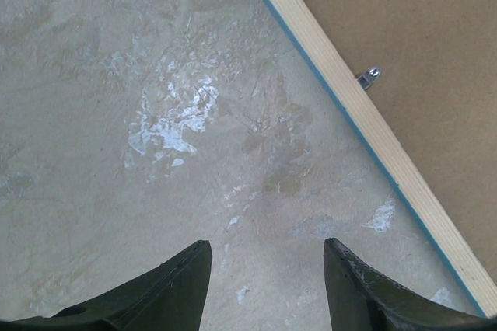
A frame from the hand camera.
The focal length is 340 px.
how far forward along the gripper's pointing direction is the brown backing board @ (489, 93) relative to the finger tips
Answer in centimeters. 9.3
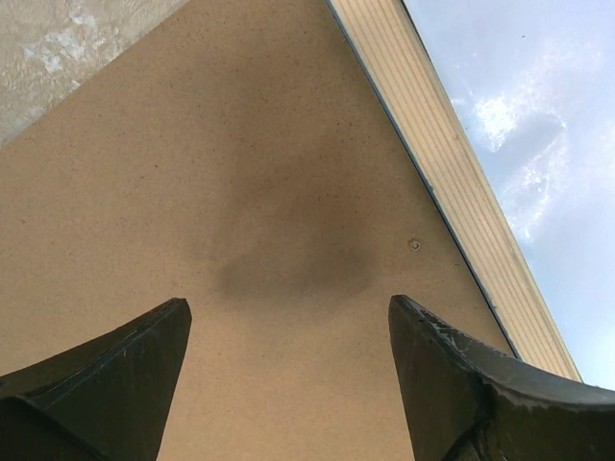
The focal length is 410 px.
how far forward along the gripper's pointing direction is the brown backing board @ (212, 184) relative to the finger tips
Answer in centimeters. 3.6
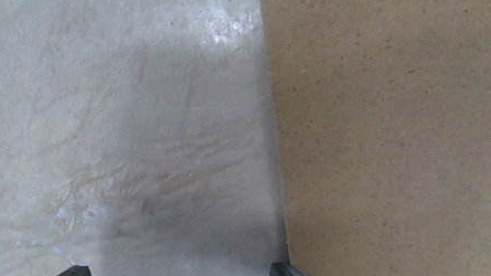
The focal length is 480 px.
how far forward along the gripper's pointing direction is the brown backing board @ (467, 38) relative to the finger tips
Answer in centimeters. 2.4
